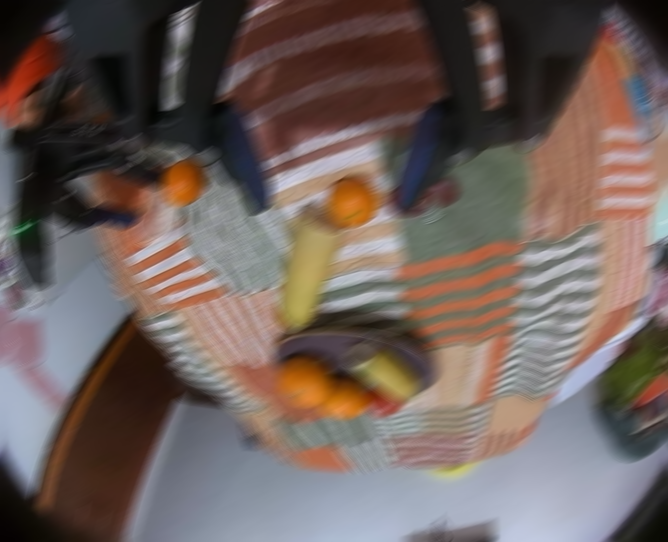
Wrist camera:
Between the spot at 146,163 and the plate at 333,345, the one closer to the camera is the spot at 146,163.
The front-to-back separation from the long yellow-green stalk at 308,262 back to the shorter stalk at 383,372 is 4.9 centimetres.
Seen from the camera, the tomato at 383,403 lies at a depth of 28.8 centimetres.
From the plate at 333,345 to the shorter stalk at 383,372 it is 6.4 centimetres.
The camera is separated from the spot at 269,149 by 16.0 centimetres.
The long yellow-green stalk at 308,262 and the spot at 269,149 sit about 8.6 centimetres from each other.
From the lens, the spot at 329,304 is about 24.3 centimetres away.
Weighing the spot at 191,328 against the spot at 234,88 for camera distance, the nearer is the spot at 234,88.
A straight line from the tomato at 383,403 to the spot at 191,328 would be 27.4 centimetres long.
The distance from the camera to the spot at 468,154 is 6.9 centimetres.
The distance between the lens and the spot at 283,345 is 26.3 centimetres.
